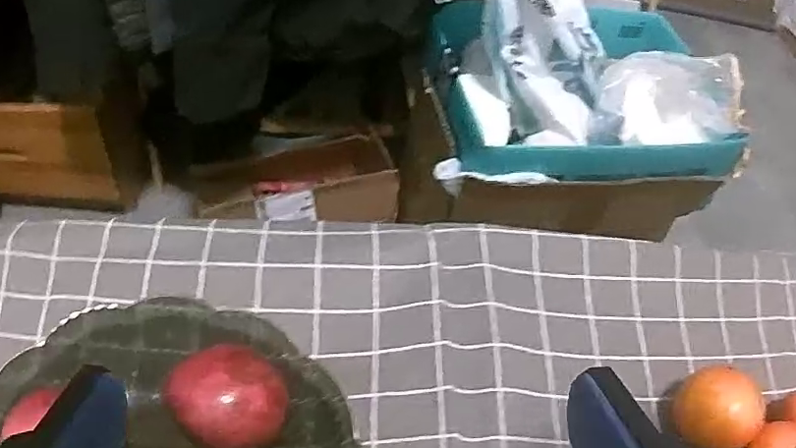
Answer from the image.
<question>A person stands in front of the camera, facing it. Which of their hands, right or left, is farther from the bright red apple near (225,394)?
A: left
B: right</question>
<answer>A</answer>
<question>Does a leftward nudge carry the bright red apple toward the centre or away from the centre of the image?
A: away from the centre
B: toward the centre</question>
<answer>A</answer>
